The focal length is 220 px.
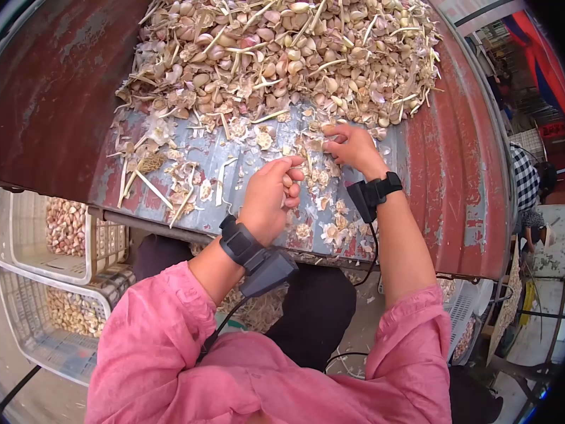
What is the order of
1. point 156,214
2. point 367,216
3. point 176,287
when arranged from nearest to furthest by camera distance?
point 176,287, point 156,214, point 367,216

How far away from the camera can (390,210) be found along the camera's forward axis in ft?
0.907

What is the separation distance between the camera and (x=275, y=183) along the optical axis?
0.850ft

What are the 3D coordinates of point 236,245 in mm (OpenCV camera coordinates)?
(-51, 37, 236)

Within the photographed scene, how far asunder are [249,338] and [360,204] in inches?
12.58

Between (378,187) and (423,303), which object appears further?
(378,187)

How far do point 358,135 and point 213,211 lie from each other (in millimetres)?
255

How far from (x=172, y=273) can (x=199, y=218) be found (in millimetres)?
99

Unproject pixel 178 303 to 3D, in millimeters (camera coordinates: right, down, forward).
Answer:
(-118, 106, 213)

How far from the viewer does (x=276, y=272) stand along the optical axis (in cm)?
23.6

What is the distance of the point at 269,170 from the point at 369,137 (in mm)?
179

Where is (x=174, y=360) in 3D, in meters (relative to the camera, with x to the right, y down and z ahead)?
(-0.124, 0.176, 0.188)

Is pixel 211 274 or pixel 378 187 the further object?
pixel 378 187

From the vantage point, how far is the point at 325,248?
368 mm

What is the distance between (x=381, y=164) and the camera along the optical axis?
29.6cm

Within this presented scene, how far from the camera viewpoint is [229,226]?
0.246 metres

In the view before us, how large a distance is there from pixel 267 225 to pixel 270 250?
0.116 meters

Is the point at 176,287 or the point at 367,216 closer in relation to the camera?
the point at 176,287

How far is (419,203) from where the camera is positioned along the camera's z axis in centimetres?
37.7

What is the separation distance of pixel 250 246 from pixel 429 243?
320mm

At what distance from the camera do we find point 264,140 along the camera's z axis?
0.345 m

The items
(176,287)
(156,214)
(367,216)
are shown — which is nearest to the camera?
(176,287)

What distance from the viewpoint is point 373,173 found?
29.3cm
